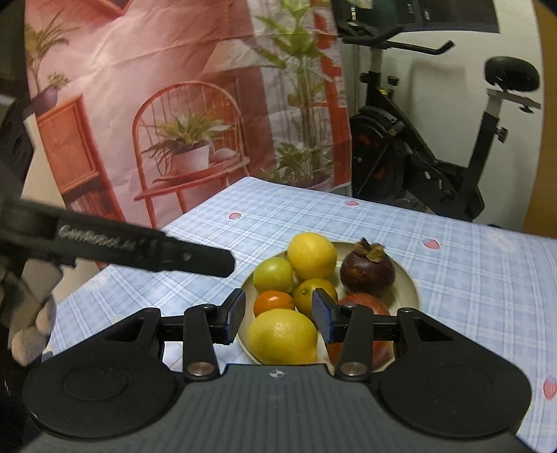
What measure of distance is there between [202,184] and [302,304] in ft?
2.593

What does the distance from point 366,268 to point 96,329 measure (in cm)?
35.4

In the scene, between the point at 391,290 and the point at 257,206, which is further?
the point at 257,206

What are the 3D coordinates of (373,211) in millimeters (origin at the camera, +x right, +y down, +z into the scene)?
(177, -32, 443)

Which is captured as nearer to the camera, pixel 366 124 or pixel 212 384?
pixel 212 384

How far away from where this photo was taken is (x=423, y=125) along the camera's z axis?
3.600 feet

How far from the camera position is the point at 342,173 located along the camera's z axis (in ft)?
3.934

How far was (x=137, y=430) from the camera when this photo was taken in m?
0.032

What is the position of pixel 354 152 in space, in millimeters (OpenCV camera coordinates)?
(404, -387, 1238)

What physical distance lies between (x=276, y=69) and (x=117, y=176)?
27.47 inches

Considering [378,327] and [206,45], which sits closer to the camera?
[378,327]

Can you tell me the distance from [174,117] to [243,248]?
63.5 cm

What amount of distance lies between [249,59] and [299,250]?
82.5 cm

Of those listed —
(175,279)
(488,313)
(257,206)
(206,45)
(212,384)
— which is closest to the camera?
(212,384)

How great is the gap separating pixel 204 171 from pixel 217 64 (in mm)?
399

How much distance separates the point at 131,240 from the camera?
0.106 m

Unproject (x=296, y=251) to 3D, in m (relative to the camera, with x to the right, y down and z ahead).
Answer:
(0.025, 0.024, 0.295)

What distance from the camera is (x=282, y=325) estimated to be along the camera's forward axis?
0.205m

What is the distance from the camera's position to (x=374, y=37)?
704mm

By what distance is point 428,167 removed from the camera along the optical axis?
2.761 ft

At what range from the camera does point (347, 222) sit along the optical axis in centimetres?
42.4

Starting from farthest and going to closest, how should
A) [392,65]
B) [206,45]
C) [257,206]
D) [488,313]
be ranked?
[392,65] > [206,45] > [257,206] > [488,313]

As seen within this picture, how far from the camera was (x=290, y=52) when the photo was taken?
847mm
